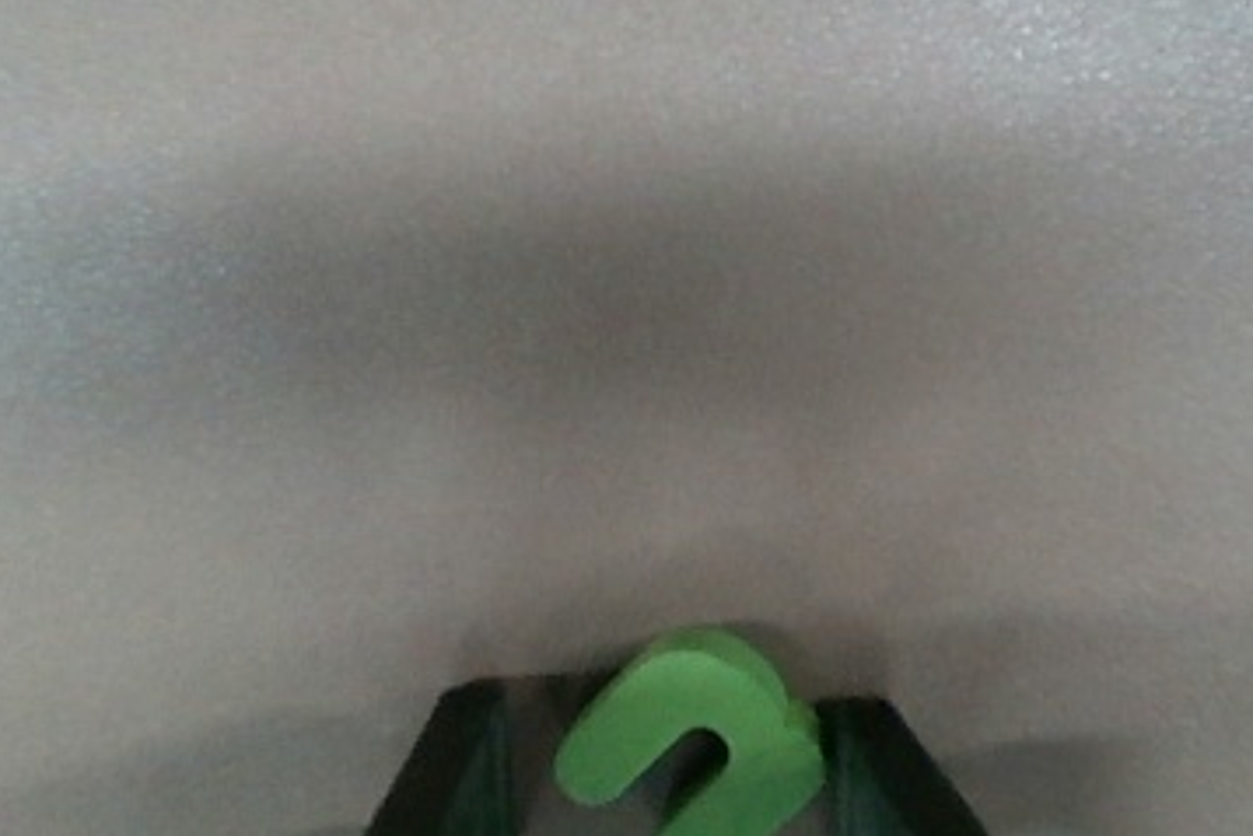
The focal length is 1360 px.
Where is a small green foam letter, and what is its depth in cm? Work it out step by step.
Location: (698, 680)
Edge pixels: (617, 676), (771, 830)
Apparent size = √((771 - 617)² + (830 - 676)²) = 218 px
Real size ≈ 2.4 cm
Depth = focal length · real size / apparent size = 1360 · 2.4 / 218 = 15.0 cm
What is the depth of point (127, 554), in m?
0.155
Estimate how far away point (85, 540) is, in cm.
15.5
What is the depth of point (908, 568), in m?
0.147
